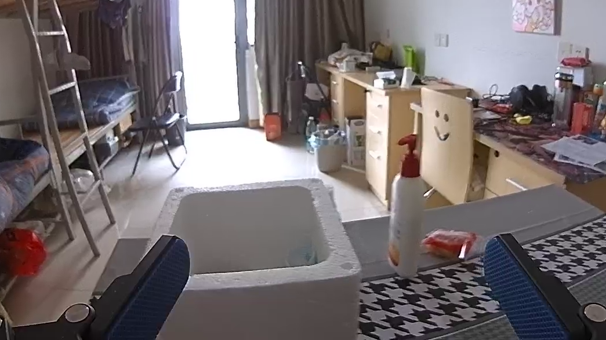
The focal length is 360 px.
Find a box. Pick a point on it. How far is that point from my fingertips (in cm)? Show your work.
Where the fingertips would meet: pixel (335, 225), depth ~ 13.1 cm
Box: pixel (356, 125), depth ~ 271.7 cm
Ahead = object depth - fingertip depth = 271.7 - 13.1 = 258.6 cm
Right of the fingertips ~ 16.1 cm
Down from the fingertips ~ -8.9 cm
Distance = sqrt(ahead**2 + right**2 + down**2) = sqrt(258.6**2 + 16.1**2 + (-8.9)**2) = 259.3 cm
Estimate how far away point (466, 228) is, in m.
0.578
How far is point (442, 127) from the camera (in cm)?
133.2
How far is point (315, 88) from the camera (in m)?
3.281
